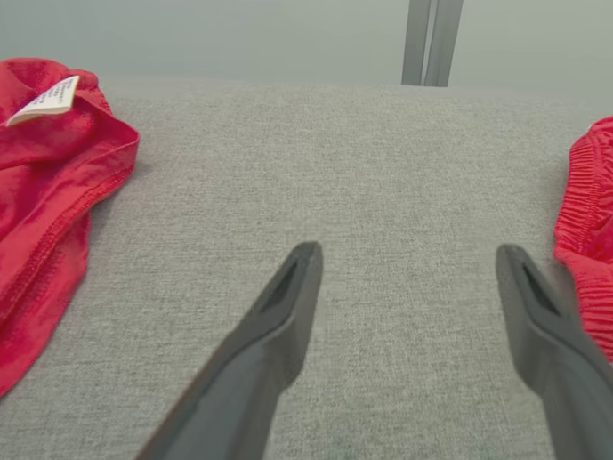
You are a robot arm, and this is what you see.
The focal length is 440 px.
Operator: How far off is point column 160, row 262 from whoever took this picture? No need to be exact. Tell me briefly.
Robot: Point column 160, row 262 sits 22 centimeters from the camera.
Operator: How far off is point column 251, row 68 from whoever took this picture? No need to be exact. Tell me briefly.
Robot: Point column 251, row 68 sits 70 centimeters from the camera.
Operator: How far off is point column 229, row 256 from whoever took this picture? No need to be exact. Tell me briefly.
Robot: Point column 229, row 256 sits 22 centimeters from the camera.
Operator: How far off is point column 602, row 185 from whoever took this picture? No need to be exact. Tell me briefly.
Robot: Point column 602, row 185 sits 21 centimeters from the camera.
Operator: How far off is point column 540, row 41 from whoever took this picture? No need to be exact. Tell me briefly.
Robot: Point column 540, row 41 sits 63 centimeters from the camera.
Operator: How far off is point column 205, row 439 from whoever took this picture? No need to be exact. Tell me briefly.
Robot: Point column 205, row 439 sits 7 centimeters from the camera.
